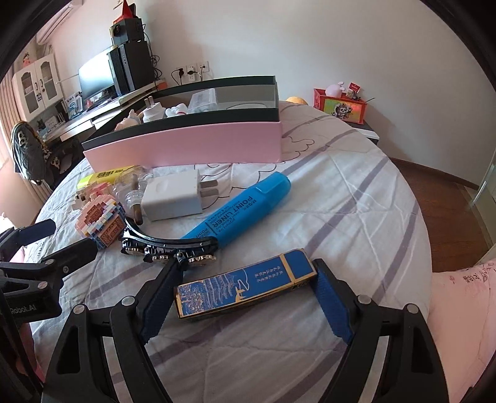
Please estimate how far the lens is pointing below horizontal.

around 45°

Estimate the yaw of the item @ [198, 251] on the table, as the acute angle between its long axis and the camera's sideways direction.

around 12°

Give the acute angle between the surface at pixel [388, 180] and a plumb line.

around 90°

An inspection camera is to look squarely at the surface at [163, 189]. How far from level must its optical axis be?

around 88°

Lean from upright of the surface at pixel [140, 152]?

around 1°

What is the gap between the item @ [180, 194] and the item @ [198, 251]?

around 1 cm

